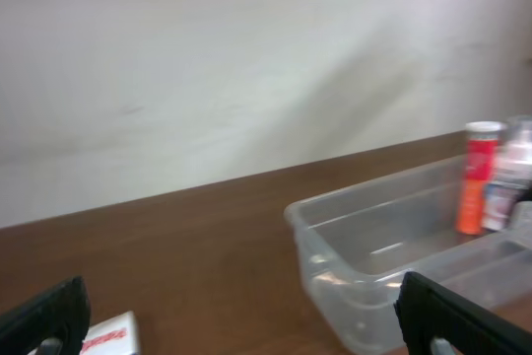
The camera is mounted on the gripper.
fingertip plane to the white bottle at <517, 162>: 26 centimeters
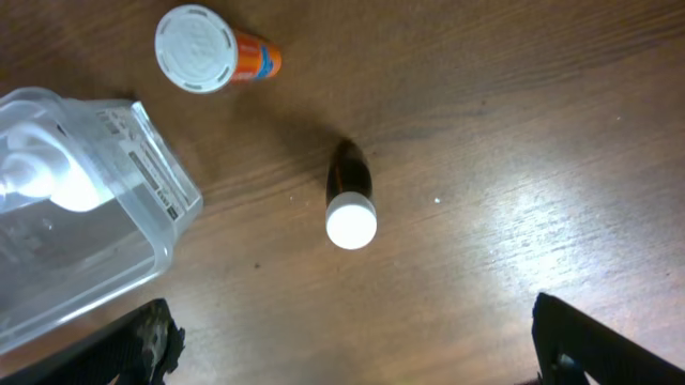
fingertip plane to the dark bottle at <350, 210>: 10 centimeters
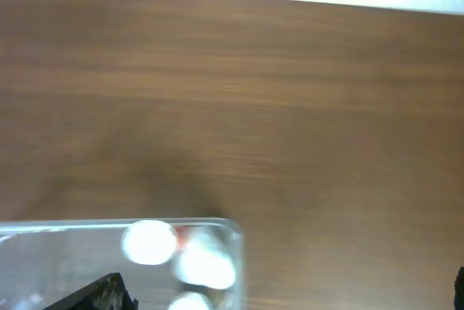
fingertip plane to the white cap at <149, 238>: 14 centimeters
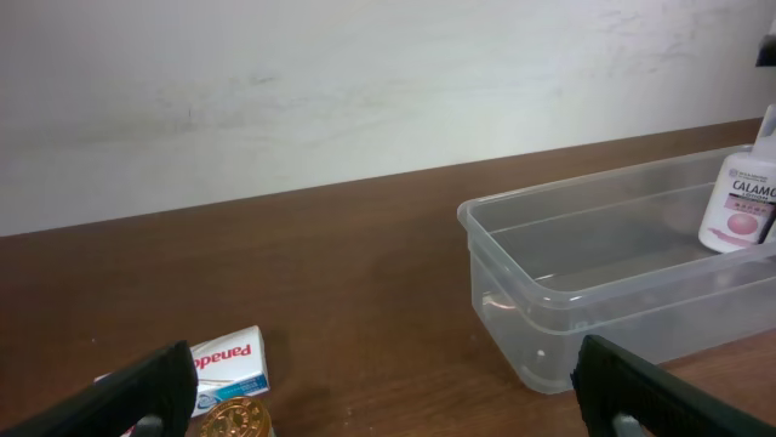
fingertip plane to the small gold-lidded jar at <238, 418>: 8 centimeters
